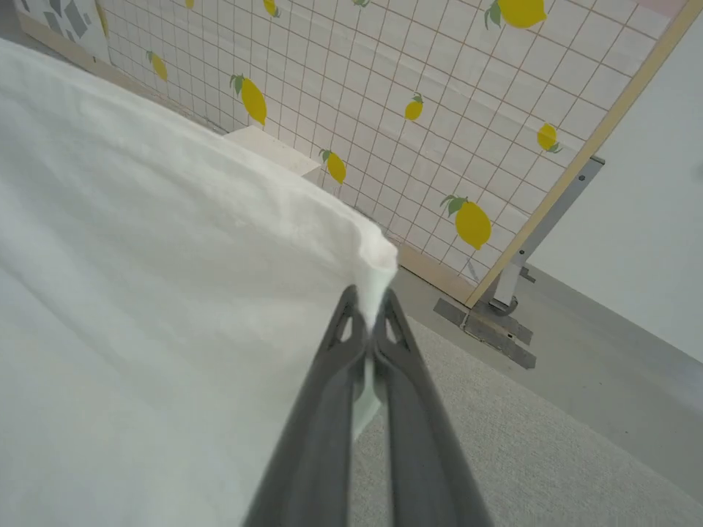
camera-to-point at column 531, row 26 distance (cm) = 51.3
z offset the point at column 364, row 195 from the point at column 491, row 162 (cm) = 19.2
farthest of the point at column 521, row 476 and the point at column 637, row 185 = point at column 637, row 185
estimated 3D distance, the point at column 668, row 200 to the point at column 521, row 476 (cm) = 73.7
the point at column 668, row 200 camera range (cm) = 69.0
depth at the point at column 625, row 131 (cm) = 66.9
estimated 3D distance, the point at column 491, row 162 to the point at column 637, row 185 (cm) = 32.9
